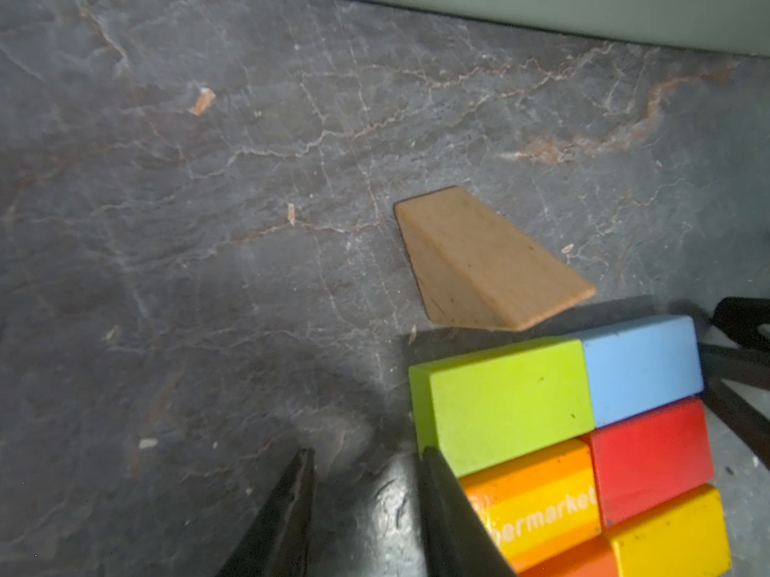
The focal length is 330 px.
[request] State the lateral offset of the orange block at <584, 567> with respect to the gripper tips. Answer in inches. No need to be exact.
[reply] right by 3in
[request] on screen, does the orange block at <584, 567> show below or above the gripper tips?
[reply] below
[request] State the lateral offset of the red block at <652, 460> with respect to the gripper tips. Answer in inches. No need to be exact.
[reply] right by 4in
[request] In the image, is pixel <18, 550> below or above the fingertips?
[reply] below
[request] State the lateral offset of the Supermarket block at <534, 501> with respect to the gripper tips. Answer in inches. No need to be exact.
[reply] right by 2in
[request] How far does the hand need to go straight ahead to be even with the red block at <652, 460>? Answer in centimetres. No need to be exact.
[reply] roughly 2cm
